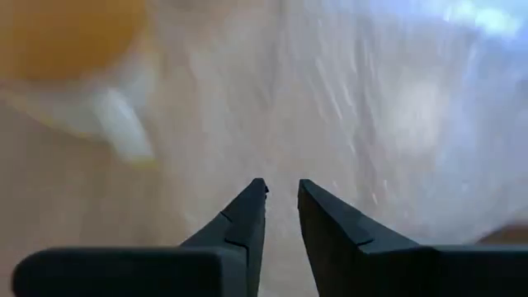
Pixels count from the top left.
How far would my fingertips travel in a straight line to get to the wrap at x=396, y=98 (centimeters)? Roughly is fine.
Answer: It's 19 cm.
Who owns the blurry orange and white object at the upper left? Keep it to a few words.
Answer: Can't tell from the photo.
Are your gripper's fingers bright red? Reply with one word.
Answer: No
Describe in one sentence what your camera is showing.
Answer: Two black gripper fingers reach in from the bottom edge over a tan surface, with a blurry orange and white object at the upper left and a crinkled, translucent, plastic-like sheet on the right.
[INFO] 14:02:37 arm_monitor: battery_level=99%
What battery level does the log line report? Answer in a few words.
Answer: 99%
